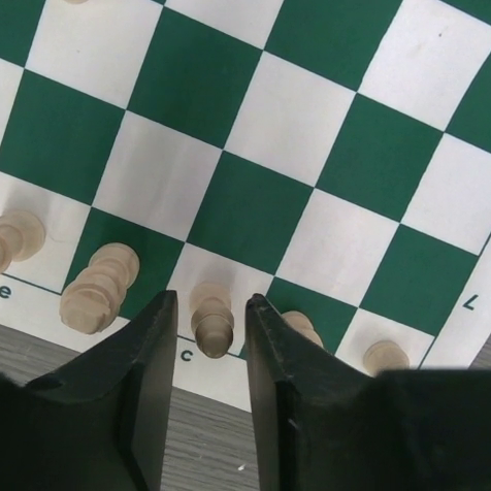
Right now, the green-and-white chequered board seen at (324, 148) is seventy-one millimetres from the gripper tips.
